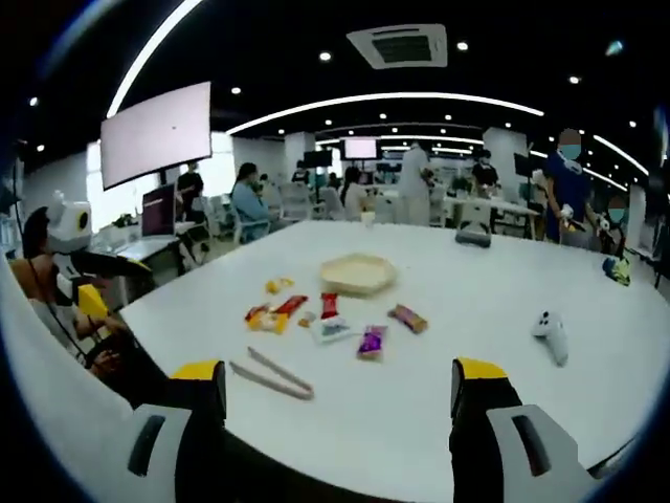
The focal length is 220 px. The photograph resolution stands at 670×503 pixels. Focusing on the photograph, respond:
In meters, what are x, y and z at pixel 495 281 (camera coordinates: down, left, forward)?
(0.062, -0.451, 0.523)

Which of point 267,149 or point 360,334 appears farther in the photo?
point 267,149

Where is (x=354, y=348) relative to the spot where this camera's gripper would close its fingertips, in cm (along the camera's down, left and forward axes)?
(9.4, -1.4, 22.4)

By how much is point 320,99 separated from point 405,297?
174.34 inches

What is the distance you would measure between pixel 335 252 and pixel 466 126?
610.8 cm

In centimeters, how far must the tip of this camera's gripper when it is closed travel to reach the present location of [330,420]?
17.5

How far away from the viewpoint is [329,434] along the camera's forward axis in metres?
0.204

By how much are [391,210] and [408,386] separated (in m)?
2.756

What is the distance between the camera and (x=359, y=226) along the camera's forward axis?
47.06 inches

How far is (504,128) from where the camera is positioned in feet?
12.082

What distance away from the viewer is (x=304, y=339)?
1.244 ft

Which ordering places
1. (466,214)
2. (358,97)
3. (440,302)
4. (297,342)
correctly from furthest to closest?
1. (358,97)
2. (466,214)
3. (440,302)
4. (297,342)

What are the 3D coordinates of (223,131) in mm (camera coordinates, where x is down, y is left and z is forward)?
(-3313, 2993, 4454)

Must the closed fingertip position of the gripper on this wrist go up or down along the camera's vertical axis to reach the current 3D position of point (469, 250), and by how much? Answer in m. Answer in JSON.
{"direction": "up", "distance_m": 0.090}

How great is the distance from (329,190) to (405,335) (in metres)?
2.364

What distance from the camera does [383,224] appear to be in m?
1.209

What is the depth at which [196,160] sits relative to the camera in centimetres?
69.1

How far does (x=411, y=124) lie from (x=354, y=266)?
598.4 cm

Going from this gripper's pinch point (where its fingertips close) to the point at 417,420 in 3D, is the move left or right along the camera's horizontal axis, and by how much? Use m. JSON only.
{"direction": "right", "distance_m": 0.085}

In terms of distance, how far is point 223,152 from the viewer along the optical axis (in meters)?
4.728

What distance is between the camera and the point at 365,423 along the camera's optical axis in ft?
0.709

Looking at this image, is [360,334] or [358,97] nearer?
[360,334]

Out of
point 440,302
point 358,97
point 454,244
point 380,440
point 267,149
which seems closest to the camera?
point 380,440

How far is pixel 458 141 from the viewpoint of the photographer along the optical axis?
4939 millimetres

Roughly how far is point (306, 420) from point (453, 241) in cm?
91.1

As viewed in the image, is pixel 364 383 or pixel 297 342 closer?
pixel 364 383

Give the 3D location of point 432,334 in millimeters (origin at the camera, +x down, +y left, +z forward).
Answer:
(138, -171, 365)
